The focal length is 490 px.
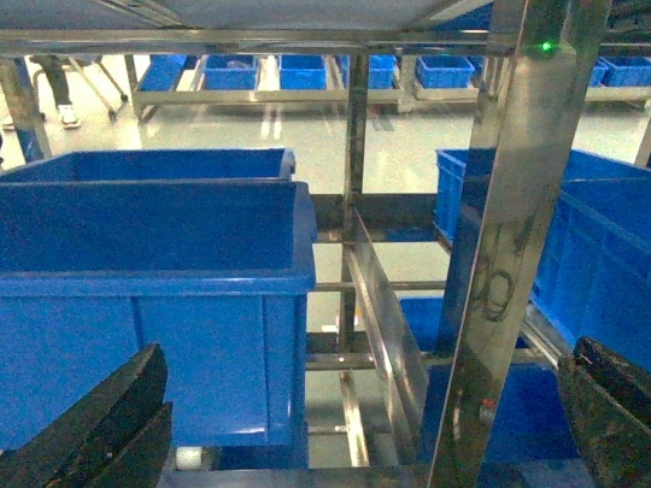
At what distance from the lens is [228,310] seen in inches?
14.96

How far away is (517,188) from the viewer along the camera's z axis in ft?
0.805

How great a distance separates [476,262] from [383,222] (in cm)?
84.3

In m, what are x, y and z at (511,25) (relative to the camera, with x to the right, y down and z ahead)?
(0.082, -0.096, 0.213)

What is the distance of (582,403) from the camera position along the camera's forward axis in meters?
0.095

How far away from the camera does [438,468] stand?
362 millimetres

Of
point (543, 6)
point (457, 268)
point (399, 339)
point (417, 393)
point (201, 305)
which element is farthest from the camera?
point (399, 339)

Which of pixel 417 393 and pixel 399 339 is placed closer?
pixel 417 393

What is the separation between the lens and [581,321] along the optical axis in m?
0.546

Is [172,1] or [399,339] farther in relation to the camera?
[399,339]

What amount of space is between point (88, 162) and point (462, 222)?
92.5cm

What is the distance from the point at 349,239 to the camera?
1.033m

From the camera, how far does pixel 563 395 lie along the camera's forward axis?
4.11 inches

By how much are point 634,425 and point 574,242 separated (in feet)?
1.701

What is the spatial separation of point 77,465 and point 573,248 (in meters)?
0.575

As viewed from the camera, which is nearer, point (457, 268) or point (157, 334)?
point (457, 268)

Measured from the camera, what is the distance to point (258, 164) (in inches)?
39.26

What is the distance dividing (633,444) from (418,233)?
102.2 cm

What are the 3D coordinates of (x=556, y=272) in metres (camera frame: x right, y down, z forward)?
(0.280, 0.035, 0.591)

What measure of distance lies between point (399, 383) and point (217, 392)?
224 mm

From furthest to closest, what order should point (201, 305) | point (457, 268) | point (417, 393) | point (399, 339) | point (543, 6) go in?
point (399, 339) → point (417, 393) → point (201, 305) → point (457, 268) → point (543, 6)

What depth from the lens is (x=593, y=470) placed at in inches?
3.70

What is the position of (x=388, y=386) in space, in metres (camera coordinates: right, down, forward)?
(0.076, 0.172, 0.588)
